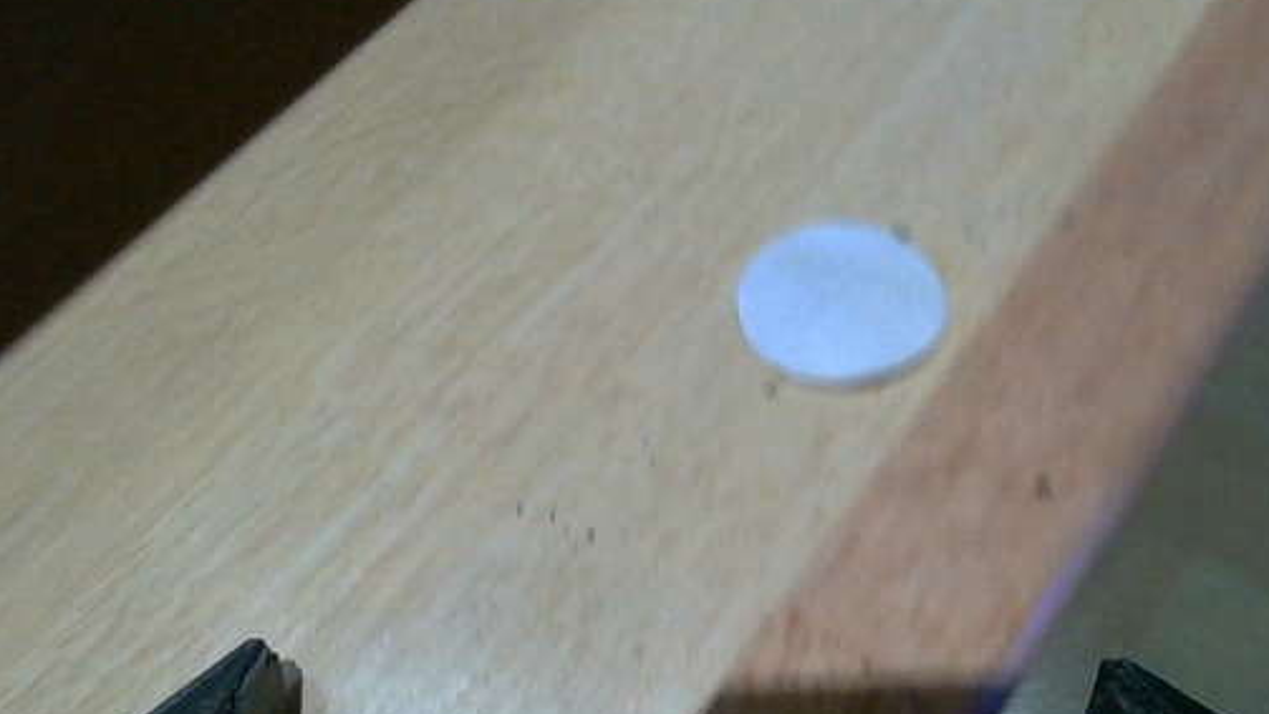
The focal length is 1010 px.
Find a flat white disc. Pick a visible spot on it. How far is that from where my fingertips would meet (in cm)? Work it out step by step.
Where the fingertips would meet: at (685, 693), depth: about 10.2 cm
Flat white disc: at (841, 304), depth: about 12.3 cm
Ahead = object depth - fingertip depth = 12.3 - 10.2 = 2.1 cm
Right of the fingertips: about 2.1 cm
Down from the fingertips: about -4.3 cm
Total distance = sqrt(ahead^2 + right^2 + down^2) = sqrt(2.1^2 + 2.1^2 + (-4.3)^2) = 5.2 cm
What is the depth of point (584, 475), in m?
0.12
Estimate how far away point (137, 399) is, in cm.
12.8
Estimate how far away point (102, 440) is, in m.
0.12
